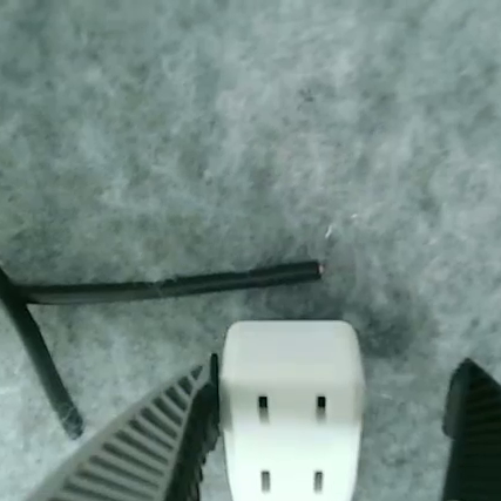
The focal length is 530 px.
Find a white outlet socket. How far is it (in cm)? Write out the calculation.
Pixel: (289, 446)
Edge pixels: (223, 441), (360, 441)
Apparent size = 360 - 223 = 137 px
True size ~ 2.9 cm
Depth = focal length * true size / apparent size = 530 * 2.9 / 137 = 11.2 cm
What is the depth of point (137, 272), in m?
0.130
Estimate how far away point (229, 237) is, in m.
0.126
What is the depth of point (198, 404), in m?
0.106
